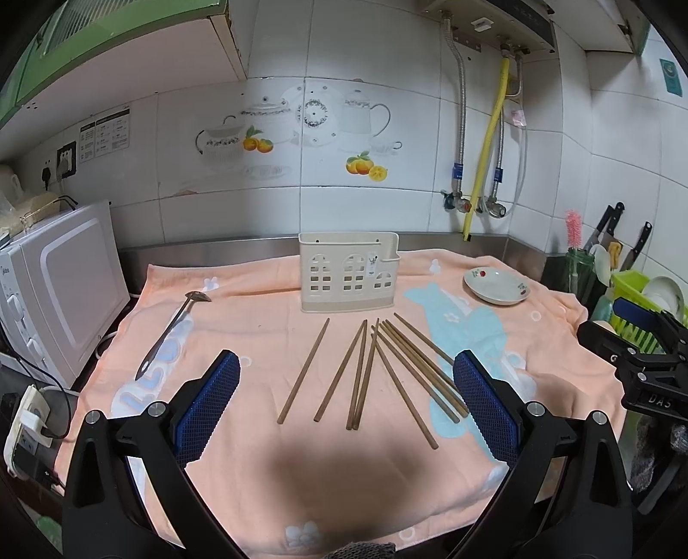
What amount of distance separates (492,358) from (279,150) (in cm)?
57.7

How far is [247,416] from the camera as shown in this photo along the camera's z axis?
0.929 ft

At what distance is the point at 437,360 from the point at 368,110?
52.6 cm

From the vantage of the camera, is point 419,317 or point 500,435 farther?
point 419,317

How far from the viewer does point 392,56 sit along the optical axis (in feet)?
1.474

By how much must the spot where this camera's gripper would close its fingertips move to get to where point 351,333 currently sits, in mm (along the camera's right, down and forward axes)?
(10, 63, 331)

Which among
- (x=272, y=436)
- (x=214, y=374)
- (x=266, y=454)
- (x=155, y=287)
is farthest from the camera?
(x=155, y=287)

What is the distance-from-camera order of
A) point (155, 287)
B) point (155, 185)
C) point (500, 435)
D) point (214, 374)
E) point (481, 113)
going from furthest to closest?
point (481, 113), point (155, 287), point (155, 185), point (214, 374), point (500, 435)

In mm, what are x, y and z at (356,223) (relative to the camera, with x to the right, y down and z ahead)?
(24, -128, 619)

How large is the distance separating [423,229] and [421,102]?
332mm

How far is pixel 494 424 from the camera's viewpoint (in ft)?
0.219

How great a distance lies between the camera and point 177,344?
0.362m

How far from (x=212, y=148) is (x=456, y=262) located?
0.663 meters

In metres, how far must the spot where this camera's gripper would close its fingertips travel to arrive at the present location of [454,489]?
0.237

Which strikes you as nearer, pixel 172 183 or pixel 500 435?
pixel 500 435

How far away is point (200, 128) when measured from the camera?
43.0 centimetres

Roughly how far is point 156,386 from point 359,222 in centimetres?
53.6

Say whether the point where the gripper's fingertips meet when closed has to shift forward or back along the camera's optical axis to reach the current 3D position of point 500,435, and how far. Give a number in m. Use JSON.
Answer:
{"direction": "back", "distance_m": 0.069}

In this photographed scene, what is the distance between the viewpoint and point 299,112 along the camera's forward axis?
1.553ft

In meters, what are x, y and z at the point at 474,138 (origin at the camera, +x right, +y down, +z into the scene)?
(0.345, -0.374, 0.581)

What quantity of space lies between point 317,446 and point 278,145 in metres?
0.538

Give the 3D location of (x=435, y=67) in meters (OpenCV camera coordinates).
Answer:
(0.221, -0.524, 0.478)

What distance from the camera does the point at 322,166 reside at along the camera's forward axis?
21.25 inches

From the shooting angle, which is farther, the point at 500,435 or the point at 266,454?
the point at 266,454

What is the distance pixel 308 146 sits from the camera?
0.513 metres

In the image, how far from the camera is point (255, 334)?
0.430 metres

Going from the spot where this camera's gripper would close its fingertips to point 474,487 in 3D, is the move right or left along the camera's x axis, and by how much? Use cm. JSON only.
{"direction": "right", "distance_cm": 14.1}
